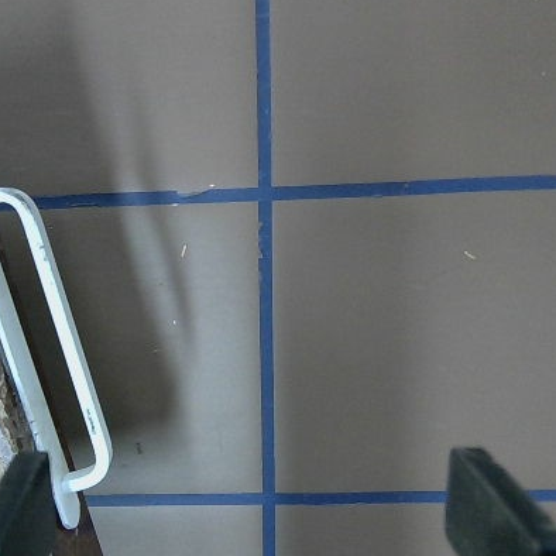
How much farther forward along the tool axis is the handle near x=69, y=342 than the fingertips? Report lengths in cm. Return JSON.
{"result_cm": 17.8}
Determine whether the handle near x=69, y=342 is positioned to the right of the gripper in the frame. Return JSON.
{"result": false}
